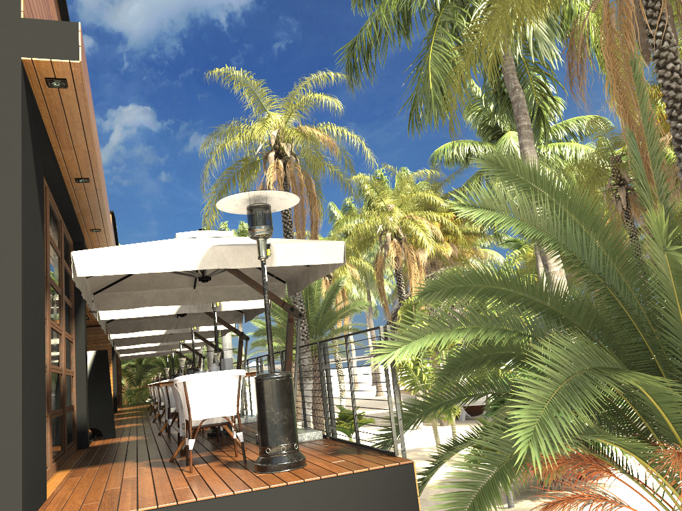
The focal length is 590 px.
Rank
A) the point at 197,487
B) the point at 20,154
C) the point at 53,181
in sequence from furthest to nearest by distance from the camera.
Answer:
the point at 53,181
the point at 197,487
the point at 20,154

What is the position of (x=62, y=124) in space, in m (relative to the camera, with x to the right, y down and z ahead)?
(-2.37, -1.02, 5.01)

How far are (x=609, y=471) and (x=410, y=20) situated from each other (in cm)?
1263

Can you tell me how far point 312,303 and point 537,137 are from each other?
10021mm

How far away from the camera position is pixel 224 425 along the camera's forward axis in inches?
231

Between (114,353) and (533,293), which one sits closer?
(533,293)

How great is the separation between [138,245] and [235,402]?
5.49ft

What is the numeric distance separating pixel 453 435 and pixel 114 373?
1205cm

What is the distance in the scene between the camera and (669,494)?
463 centimetres

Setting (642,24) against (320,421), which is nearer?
(642,24)

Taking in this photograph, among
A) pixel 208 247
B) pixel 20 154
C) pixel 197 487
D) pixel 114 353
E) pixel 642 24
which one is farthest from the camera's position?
pixel 114 353

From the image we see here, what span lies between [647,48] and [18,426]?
8.11 metres

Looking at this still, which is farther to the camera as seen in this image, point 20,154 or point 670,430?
point 670,430

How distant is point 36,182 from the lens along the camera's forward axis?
4.46 m

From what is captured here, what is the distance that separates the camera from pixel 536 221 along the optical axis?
4.47m

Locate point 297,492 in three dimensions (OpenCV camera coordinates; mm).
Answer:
(-291, 1656, 3941)

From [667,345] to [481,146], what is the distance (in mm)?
25280

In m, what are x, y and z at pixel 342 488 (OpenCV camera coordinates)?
(0.01, 1.67, 4.04)

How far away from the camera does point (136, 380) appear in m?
31.5

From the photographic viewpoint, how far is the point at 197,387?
496 cm

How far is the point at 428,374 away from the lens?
1380cm

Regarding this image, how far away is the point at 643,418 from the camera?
16.8 ft

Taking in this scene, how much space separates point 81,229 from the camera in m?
8.29
